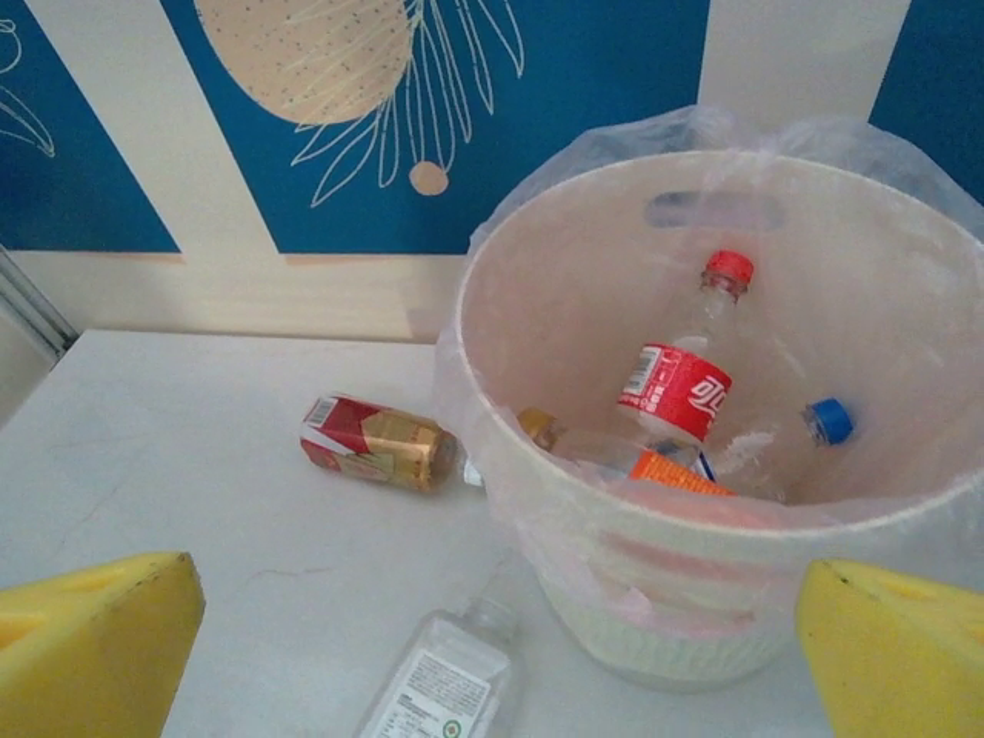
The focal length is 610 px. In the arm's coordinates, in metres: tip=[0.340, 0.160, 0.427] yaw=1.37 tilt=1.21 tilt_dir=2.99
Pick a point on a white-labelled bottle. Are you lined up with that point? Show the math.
White-labelled bottle: pixel (452, 684)
Spot straight below the gripper: below the image
Error right in the image ≈ -0.072 m
Error up in the image ≈ 0.084 m
Image right, in the arm's axes = (cos(yaw), sin(yaw)) = (cos(1.37), sin(1.37)) = (0.199, 0.980)
Image up, in the arm's axes = (-sin(yaw), cos(yaw)) = (-0.980, 0.199)
Move = error right * image right + error up * image up = -0.072 * (0.199, 0.980) + 0.084 * (-0.980, 0.199) = (-0.097, -0.054) m
New position = tip + move = (0.340, 0.160) + (-0.097, -0.054) = (0.243, 0.106) m
Length of the move = sqrt((-0.097)^2 + (-0.054)^2) = 0.111 m
Lined up (within 0.02 m)? 0.111 >= 0.02, so no
